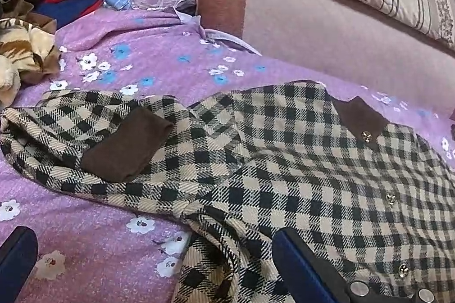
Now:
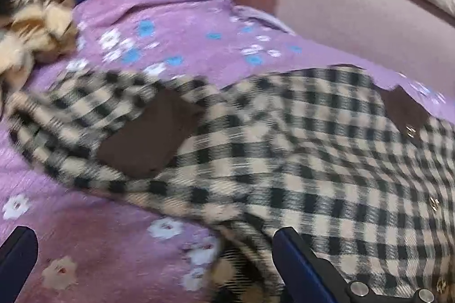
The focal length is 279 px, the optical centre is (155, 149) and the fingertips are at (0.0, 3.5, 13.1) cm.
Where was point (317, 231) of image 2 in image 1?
[273, 223]
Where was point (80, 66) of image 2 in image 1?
[62, 87]
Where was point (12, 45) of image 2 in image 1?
[4, 65]
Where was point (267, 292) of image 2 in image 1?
[229, 270]
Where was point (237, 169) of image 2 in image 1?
[202, 172]
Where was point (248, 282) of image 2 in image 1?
[214, 265]
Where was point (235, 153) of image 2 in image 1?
[200, 159]
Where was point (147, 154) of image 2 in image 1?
[124, 163]
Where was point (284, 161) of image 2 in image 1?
[243, 165]
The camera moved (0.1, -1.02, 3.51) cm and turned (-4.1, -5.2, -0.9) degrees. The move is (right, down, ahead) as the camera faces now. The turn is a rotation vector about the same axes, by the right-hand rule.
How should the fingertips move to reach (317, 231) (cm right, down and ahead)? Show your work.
In image 1: (273, 223)
Lens distortion: too large to triangulate
Depth ≈ 16.9 cm
Right of the camera ≈ 11.7 cm
Down from the camera ≈ 5.9 cm
From the fingertips = (right, down, depth) - fingertips = (11.7, 5.9, 16.9) - (0.0, 3.5, 13.1) = (11.7, 2.4, 3.8) cm
Between the fingers? no
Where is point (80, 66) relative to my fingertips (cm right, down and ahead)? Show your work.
In image 1: (62, 87)
Lens distortion: small
With the camera's turn undone = (62, 87) rotated by (4.1, 5.2, 0.9) degrees = (89, 66)
Shift in x = 89 - 80 = 9 px, too small to triangulate
Depth ≈ 33.8 cm
Right of the camera ≈ -9.6 cm
Down from the camera ≈ -10.6 cm
From the fingertips = (right, down, depth) - fingertips = (-9.6, -10.6, 33.8) - (0.0, 3.5, 13.1) = (-9.6, -14.1, 20.7) cm
Between the fingers? no
